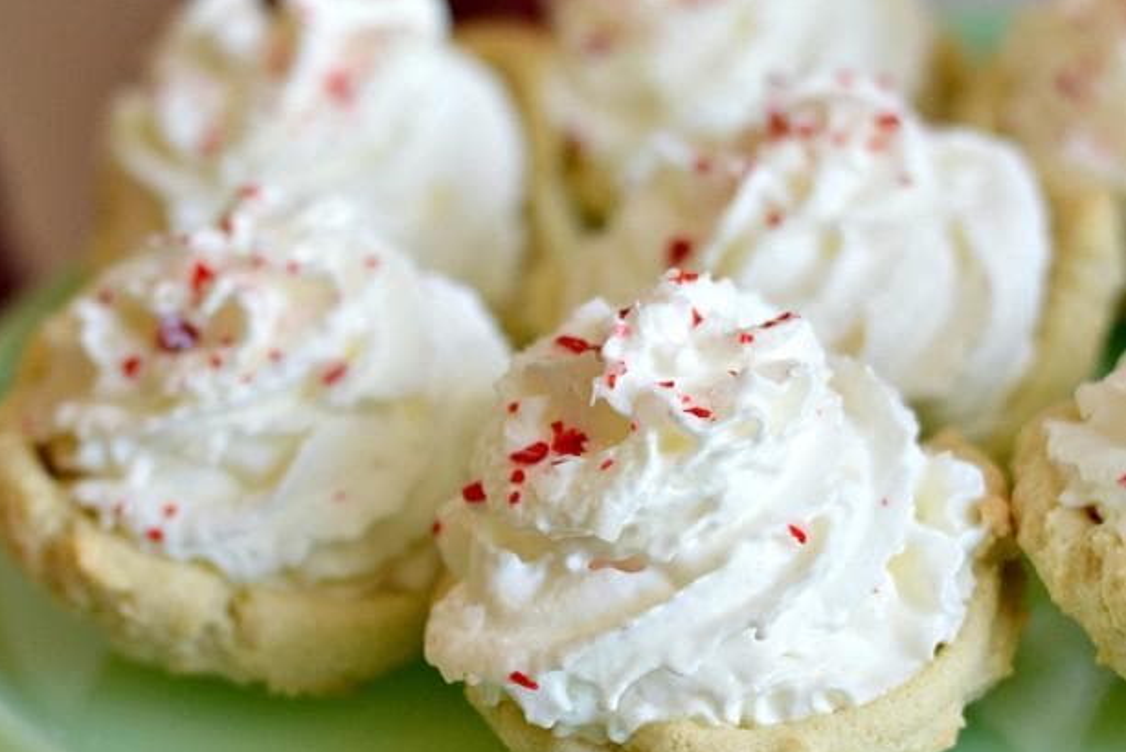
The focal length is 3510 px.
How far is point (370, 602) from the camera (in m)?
0.390
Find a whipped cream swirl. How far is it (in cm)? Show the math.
Pixel: (698, 524)
Endpoints: (441, 546), (979, 501)
Size in the image = √((979 - 441)² + (546 - 501)²) = 540 px
True size ≈ 5.5 cm
Depth = focal length × true size / size in the image = 3510 × 5.5 / 540 = 35.8 cm
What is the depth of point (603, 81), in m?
0.468
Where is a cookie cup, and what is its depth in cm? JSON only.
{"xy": [801, 741], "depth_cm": 35.0}
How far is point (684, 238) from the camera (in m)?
0.406
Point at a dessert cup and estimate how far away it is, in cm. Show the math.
Pixel: (844, 228)
Endpoints: (533, 166), (1110, 307)
Size in the image = √((1110 - 533)² + (307 - 166)²) = 594 px
True size ≈ 6.9 cm
Depth = focal length × true size / size in the image = 3510 × 6.9 / 594 = 40.8 cm
